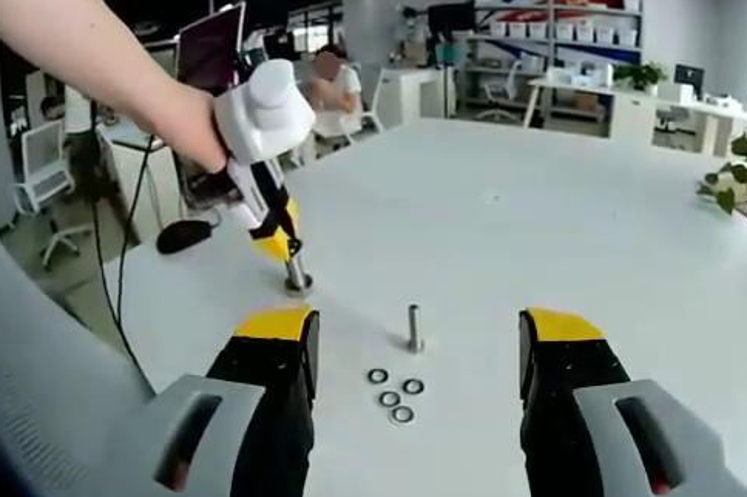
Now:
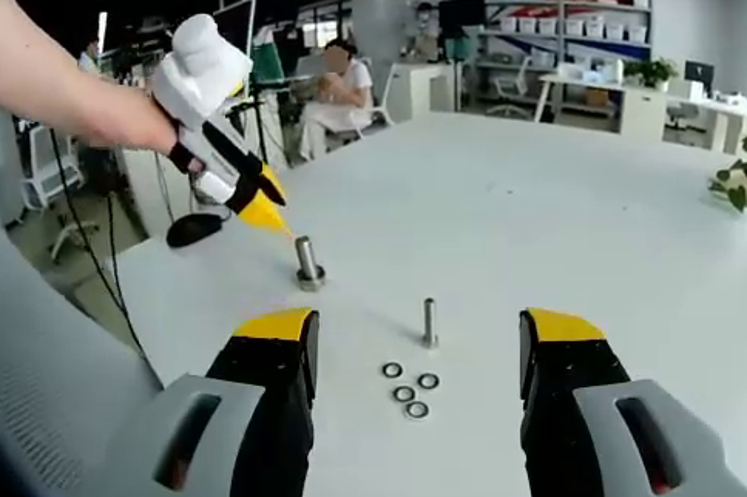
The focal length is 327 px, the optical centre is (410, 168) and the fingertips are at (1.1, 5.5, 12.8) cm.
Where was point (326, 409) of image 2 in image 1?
[321, 413]
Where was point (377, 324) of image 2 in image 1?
[364, 330]
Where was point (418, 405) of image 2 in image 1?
[403, 410]
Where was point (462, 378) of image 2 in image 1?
[448, 383]
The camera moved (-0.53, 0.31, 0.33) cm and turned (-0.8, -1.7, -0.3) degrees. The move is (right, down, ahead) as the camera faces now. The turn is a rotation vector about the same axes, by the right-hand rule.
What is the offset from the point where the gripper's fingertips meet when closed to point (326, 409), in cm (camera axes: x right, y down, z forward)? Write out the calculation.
In image 1: (321, 413)
Lens distortion: too large to triangulate
Estimated depth ≈ 21.5 cm
Right of the camera ≈ -7.2 cm
Down from the camera ≈ 20.6 cm
Offset = (right, down, depth) - fingertips = (-7.2, 20.6, 21.5) - (1.1, 5.5, 12.8) = (-8.3, 15.1, 8.7) cm
Is that point where the fingertips would close? no
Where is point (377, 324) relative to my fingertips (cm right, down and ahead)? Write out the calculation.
In image 1: (364, 330)
Lens distortion: too large to triangulate
Estimated depth ≈ 31.5 cm
Right of the camera ≈ -3.5 cm
Down from the camera ≈ 16.5 cm
Offset = (right, down, depth) - fingertips = (-3.5, 16.5, 31.5) - (1.1, 5.5, 12.8) = (-4.6, 11.0, 18.7) cm
Is that point where the fingertips would close? no
